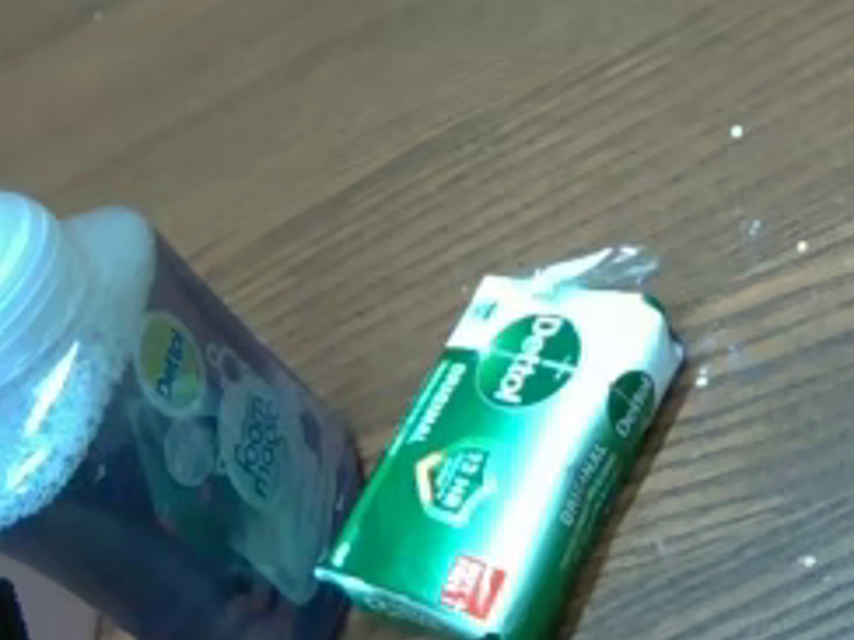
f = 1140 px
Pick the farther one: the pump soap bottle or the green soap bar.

The green soap bar.

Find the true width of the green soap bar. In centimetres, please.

5.5 centimetres.

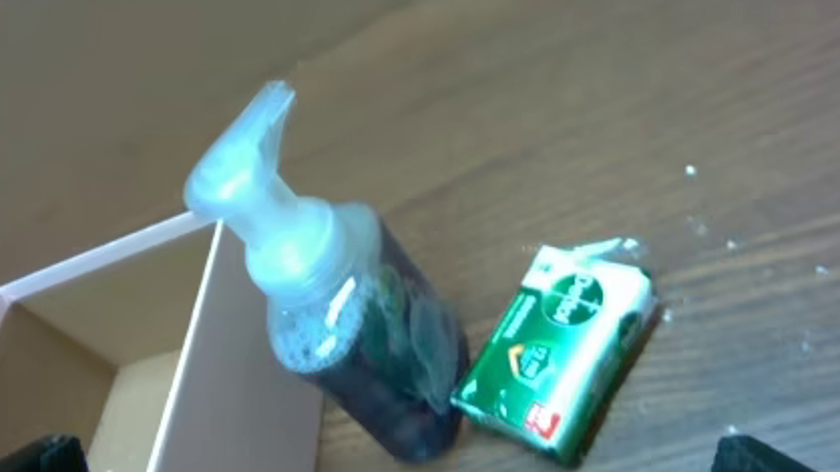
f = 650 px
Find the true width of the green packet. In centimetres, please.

5.6 centimetres.

